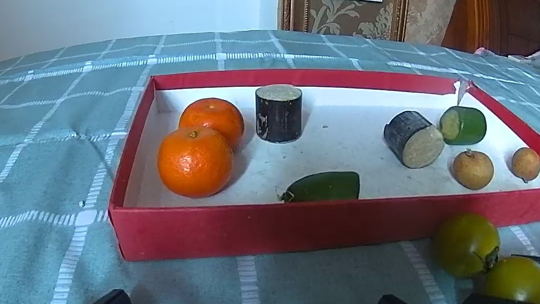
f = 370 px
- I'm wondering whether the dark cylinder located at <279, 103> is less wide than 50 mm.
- Yes.
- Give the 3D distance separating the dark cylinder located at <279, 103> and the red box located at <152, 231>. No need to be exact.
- About 133 mm.
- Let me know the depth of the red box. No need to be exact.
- About 163 mm.
